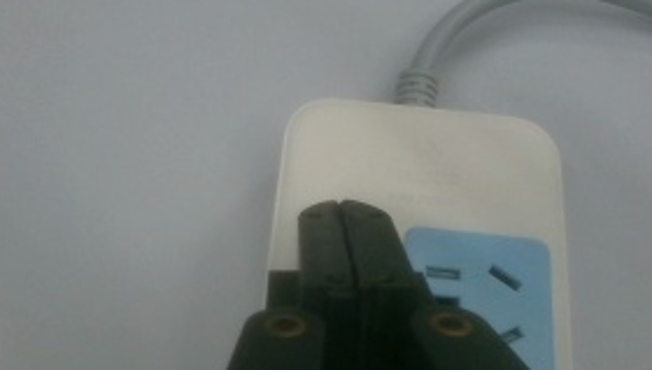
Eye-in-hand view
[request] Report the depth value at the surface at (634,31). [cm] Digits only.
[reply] 18.7
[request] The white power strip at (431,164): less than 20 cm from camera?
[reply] Yes
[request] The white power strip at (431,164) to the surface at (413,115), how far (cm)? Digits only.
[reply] 1.4
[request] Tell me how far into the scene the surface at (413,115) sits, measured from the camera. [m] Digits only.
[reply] 0.135
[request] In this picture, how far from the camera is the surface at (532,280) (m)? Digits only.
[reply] 0.120
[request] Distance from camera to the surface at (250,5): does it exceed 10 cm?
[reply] Yes
